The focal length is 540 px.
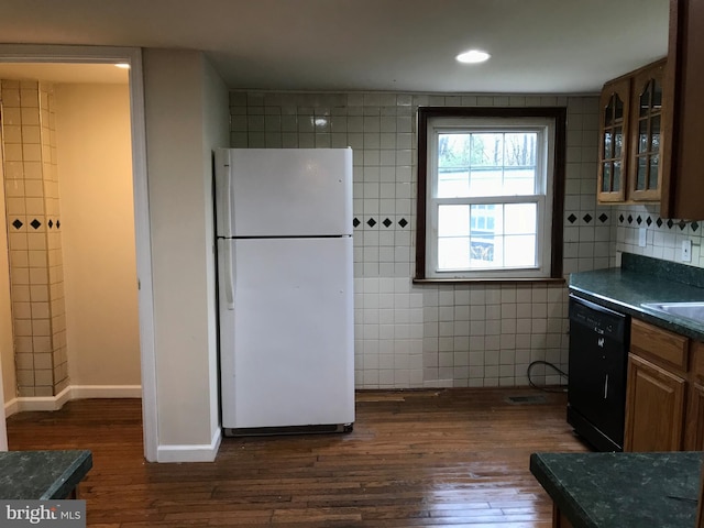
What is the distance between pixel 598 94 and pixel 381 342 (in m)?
2.36

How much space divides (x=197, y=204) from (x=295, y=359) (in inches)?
41.1

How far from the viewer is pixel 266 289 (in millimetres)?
3096

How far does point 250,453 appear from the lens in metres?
3.02

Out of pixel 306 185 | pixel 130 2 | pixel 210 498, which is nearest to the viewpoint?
pixel 130 2

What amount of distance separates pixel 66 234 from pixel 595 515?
3.78 meters

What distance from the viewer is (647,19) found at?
2232 mm

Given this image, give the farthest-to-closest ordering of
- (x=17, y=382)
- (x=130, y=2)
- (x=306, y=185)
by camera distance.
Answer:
(x=17, y=382) → (x=306, y=185) → (x=130, y=2)

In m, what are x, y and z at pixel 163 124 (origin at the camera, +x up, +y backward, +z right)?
(0.71, -2.75, -0.96)

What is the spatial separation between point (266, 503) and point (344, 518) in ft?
1.28

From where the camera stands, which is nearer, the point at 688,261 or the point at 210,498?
the point at 210,498

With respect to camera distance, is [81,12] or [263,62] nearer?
[81,12]

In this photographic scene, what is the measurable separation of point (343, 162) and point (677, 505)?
2408 millimetres

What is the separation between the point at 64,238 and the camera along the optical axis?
3.78 metres

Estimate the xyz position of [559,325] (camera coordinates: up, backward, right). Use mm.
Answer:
(-457, -4047, 1552)

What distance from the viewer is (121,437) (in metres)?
3.25

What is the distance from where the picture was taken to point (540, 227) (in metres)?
3.98

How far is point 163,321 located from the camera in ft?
9.37

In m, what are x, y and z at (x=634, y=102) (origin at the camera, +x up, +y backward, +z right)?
(0.92, -3.10, 1.62)

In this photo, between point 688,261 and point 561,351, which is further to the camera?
point 561,351

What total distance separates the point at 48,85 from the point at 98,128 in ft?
1.31

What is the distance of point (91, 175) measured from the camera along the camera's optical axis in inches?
147

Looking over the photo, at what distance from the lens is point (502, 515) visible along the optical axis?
2.41 m
